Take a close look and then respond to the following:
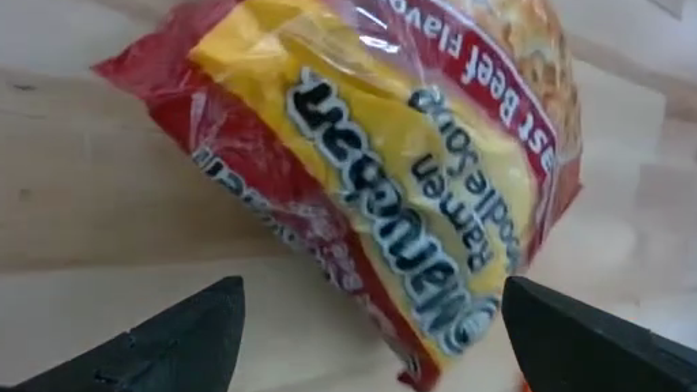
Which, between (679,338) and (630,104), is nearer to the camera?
(630,104)

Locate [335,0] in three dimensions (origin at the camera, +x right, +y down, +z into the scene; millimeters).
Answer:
(-3, -40, 91)

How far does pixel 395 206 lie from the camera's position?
0.098 metres

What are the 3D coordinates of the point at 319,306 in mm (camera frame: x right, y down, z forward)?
(-10, 37, 146)

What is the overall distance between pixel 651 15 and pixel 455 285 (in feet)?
0.786

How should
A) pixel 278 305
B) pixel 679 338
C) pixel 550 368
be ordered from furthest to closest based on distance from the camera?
1. pixel 679 338
2. pixel 278 305
3. pixel 550 368

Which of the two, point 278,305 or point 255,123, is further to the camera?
point 278,305

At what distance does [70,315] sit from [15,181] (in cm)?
3.4

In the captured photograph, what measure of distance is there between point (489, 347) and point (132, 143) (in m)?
0.178

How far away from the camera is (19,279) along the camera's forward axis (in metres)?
0.096

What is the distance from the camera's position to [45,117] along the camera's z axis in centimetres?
9.5

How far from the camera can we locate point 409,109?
0.095m

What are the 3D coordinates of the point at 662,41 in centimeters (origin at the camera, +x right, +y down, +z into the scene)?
(18.5, -9.1, 26.8)

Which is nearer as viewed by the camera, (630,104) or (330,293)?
(330,293)

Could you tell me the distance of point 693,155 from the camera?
32.6 centimetres

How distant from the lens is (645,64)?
25.9 centimetres

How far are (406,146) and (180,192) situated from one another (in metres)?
0.060

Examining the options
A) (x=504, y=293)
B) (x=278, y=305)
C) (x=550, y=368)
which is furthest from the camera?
(x=278, y=305)

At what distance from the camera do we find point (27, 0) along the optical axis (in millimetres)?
91

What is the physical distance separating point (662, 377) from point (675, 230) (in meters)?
0.334

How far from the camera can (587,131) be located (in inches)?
9.11

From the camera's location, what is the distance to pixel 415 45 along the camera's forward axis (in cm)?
9.7

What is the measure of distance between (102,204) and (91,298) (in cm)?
2.3
